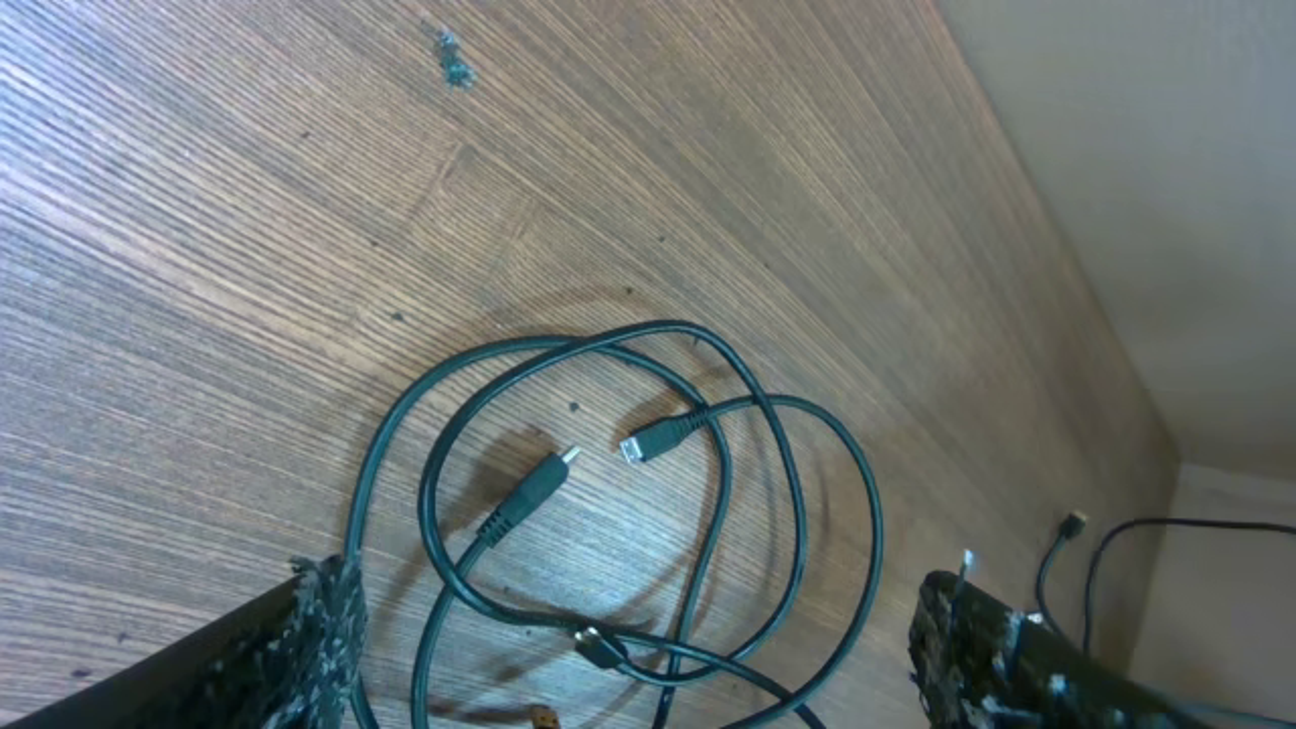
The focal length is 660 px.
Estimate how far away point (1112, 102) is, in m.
0.439
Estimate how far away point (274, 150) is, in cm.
21.0
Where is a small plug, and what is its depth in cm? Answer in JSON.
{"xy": [547, 476], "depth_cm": 27.0}
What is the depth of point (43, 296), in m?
0.179
